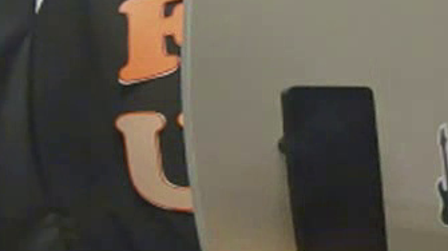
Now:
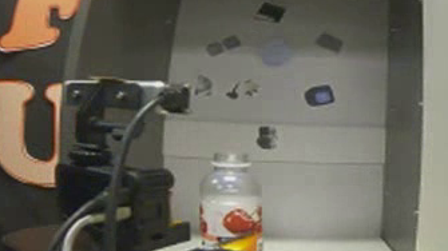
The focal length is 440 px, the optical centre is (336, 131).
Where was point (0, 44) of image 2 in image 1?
[121, 77]
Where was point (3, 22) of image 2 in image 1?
[117, 55]
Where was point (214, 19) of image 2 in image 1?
hidden
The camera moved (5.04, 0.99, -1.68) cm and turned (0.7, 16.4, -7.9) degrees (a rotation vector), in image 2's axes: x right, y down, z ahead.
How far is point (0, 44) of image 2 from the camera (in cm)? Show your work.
In image 1: (121, 77)
Lens distortion: too large to triangulate
Estimated depth ≈ 90.9 cm
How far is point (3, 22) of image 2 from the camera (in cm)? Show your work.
In image 1: (117, 55)
Lens distortion: too large to triangulate
Estimated depth ≈ 90.9 cm
